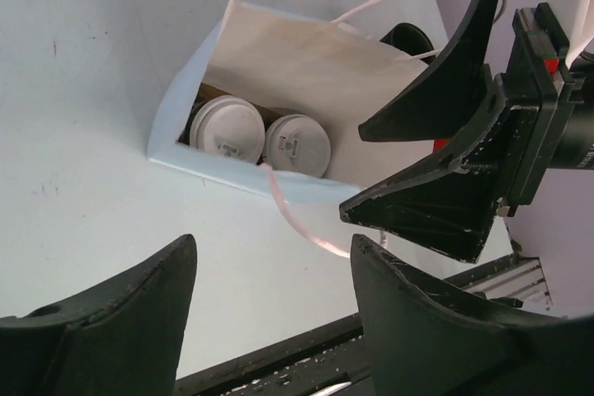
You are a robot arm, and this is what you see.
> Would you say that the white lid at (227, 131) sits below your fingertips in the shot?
No.
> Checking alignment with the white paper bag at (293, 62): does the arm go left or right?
Right.
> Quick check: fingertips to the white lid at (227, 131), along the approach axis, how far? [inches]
9.4 inches.
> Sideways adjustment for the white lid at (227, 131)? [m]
0.054 meters to the left.
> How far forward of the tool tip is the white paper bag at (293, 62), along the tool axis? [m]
0.295 meters.
